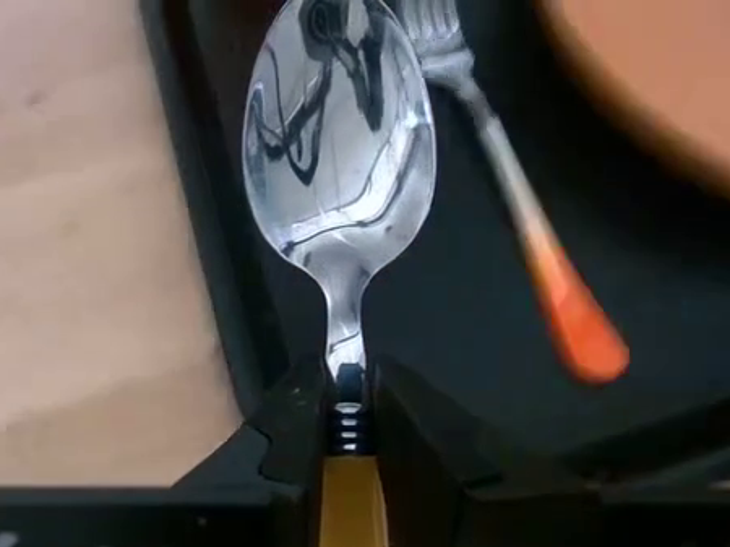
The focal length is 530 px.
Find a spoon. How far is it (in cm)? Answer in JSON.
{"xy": [336, 130], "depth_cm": 12.3}
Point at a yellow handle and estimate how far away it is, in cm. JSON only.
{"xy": [354, 542], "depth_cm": 10.2}
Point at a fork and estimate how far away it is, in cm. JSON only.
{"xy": [592, 348], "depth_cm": 19.7}
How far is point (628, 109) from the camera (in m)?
0.210
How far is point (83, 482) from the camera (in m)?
0.176
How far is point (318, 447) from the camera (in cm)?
8.1
